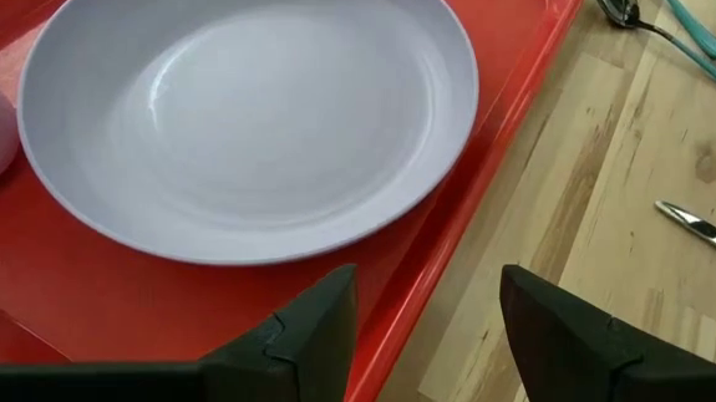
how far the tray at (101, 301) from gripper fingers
7.2 in
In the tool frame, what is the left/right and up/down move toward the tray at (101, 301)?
left by 6.2 in / down by 2.0 in
